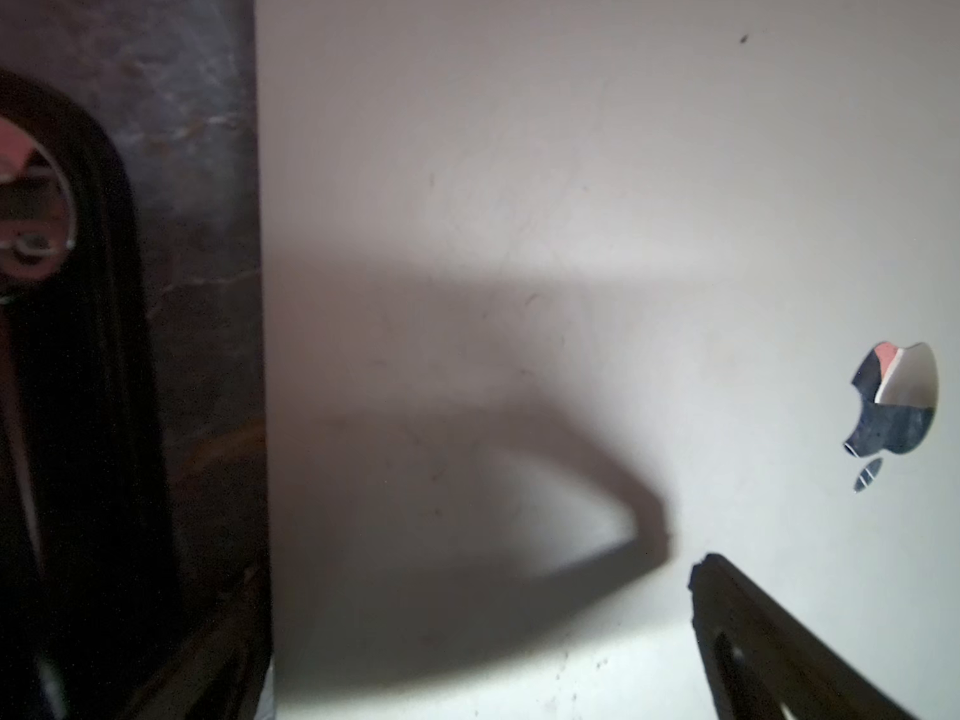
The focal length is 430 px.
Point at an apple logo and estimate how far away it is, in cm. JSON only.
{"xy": [895, 380], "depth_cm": 11.4}
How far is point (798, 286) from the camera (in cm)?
10.1
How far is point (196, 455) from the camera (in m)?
0.092
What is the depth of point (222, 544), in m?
0.096
